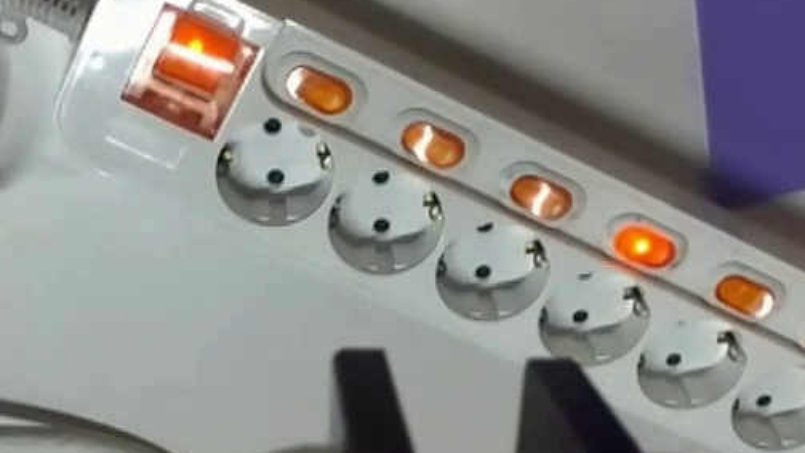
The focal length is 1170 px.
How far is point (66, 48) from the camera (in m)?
0.408
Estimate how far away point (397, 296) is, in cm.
41.0
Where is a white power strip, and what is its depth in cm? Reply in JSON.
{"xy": [453, 205], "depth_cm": 39.3}
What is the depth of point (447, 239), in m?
0.400
